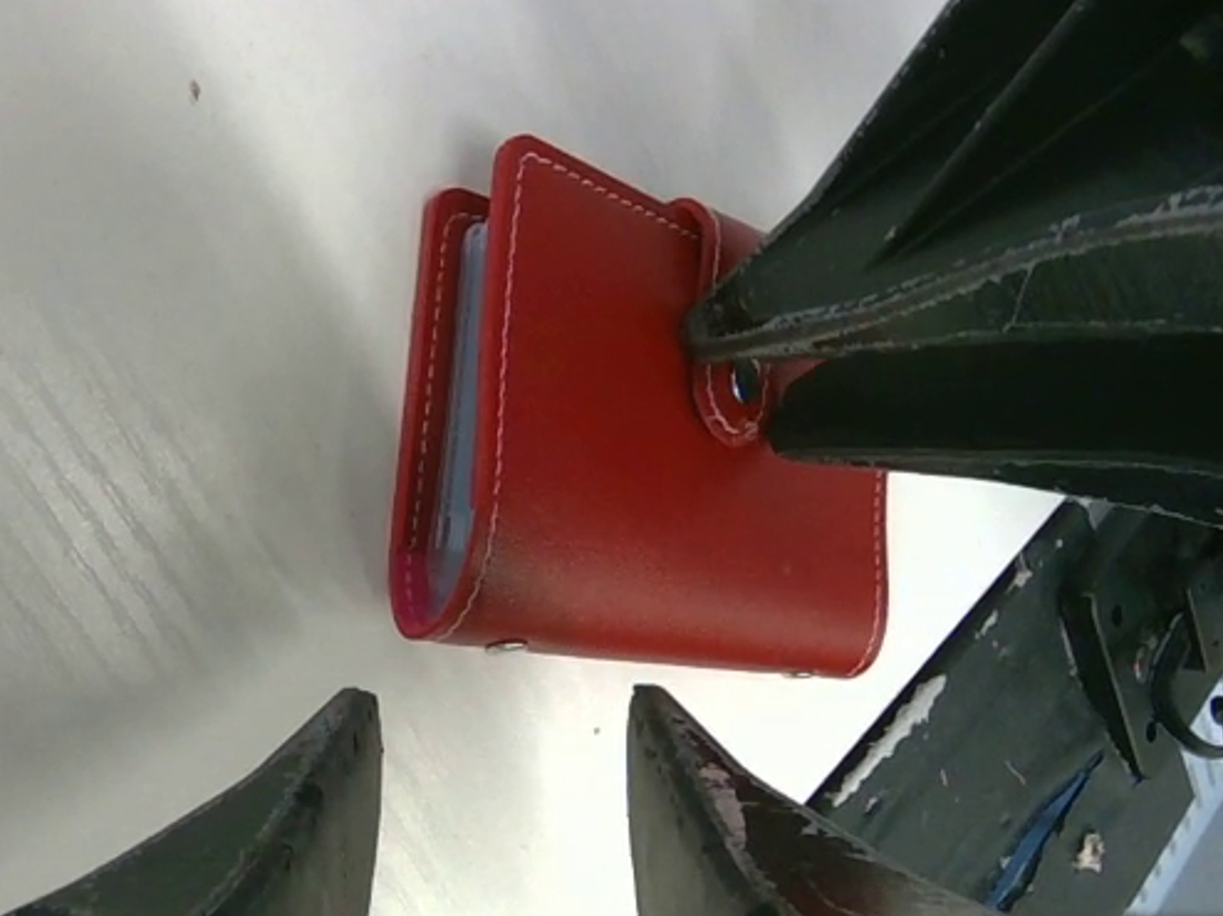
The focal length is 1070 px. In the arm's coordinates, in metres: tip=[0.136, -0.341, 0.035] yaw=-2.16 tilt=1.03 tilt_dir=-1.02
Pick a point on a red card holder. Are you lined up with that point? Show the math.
Red card holder: at (669, 550)
Spot straight below the gripper: (403, 698)
Gap right in the image ≈ 0.036 m
Gap up in the image ≈ 0.023 m
Image right, in the arm's axes = (cos(yaw), sin(yaw)) = (cos(-2.16), sin(-2.16)) = (-0.556, -0.831)
Image up, in the arm's axes = (-sin(yaw), cos(yaw)) = (0.831, -0.556)
Move = gap right × image right + gap up × image up = 0.036 × (-0.556, -0.831) + 0.023 × (0.831, -0.556) = (-0.001, -0.043) m
New position = tip + move = (0.136, -0.341) + (-0.001, -0.043) = (0.135, -0.384) m
Length of the move = √((-0.001)² + (-0.043)²) = 0.043 m
Lined up (within 0.02 m)? 0.043 ≥ 0.02, so no
